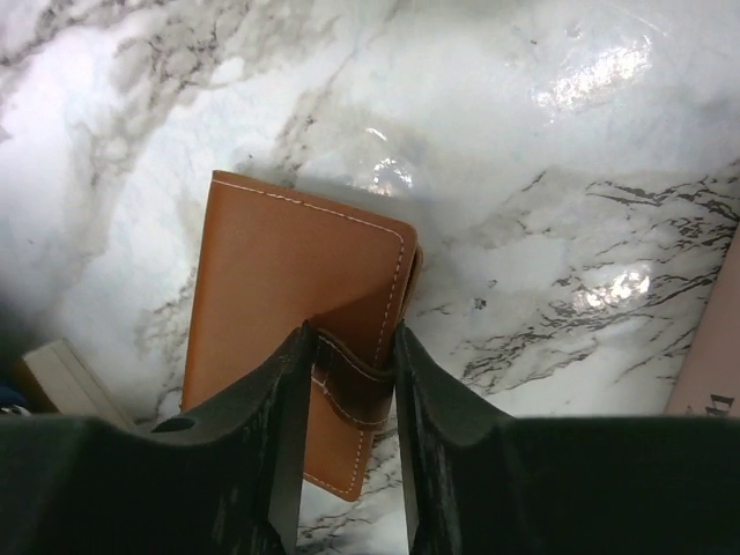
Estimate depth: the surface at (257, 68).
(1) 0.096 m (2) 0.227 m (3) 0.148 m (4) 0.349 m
3
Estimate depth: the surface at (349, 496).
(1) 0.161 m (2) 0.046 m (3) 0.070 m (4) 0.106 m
1
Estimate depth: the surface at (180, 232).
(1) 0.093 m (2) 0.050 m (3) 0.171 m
3
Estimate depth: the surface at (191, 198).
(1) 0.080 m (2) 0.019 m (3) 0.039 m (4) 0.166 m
4
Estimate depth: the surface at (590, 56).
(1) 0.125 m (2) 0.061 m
1
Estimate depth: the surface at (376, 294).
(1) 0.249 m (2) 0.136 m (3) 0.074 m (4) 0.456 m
2
